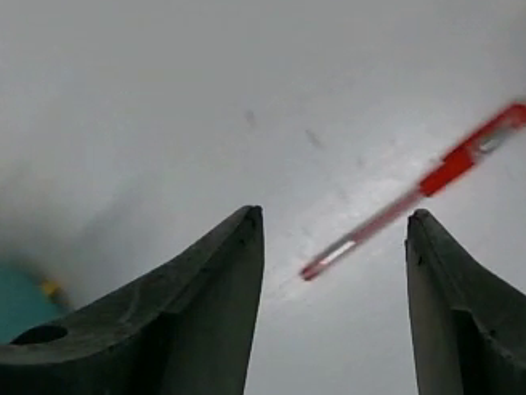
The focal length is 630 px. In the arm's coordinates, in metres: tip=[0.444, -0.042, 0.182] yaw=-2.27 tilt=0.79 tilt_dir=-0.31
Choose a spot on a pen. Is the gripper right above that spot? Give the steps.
Pen: pixel (385, 217)
Going straight down, the gripper lands at: (472, 131)
Error right in the image ≈ -0.043 m
Error up in the image ≈ -0.047 m
Image right, in the arm's axes = (cos(yaw), sin(yaw)) = (cos(-2.27), sin(-2.27)) = (-0.644, -0.765)
Image up, in the arm's axes = (-sin(yaw), cos(yaw)) = (0.765, -0.644)
Move = error right × image right + error up × image up = -0.043 × (-0.644, -0.765) + (-0.047) × (0.765, -0.644) = (-0.008, 0.063) m
New position = tip + move = (0.444, -0.042) + (-0.008, 0.063) = (0.436, 0.021) m
Distance to move = √((-0.008)² + 0.063²) = 0.064 m
Lined up (within 0.02 m)? 0.064 ≥ 0.02, so no
